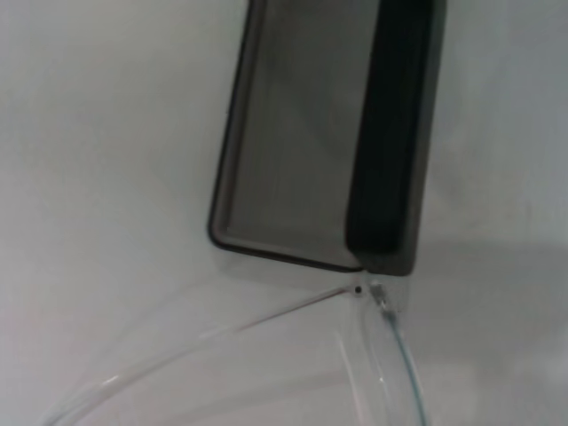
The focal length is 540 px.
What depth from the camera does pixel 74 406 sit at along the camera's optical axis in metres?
0.211

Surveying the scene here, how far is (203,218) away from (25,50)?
9.6 cm

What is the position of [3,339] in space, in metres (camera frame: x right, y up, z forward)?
(-0.110, -0.048, 0.209)

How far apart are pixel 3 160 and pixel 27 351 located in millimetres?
75

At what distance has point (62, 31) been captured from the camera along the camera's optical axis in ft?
0.708

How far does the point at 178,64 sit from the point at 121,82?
2.4 cm

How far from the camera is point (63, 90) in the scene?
0.214 m

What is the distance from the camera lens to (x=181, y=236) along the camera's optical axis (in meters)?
0.218

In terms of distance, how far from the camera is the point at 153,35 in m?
0.221

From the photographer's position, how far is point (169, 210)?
21.7 centimetres

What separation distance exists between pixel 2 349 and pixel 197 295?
2.99 inches

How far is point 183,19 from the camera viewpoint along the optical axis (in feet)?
0.733

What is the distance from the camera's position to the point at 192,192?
0.720 feet

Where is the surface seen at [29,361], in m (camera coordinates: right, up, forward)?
(-0.101, -0.057, 0.210)

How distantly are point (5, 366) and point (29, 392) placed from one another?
13mm

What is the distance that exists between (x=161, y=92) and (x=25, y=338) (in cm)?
11.0

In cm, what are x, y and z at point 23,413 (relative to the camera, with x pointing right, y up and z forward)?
(-10.2, -7.6, 20.7)

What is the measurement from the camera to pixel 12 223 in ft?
0.700
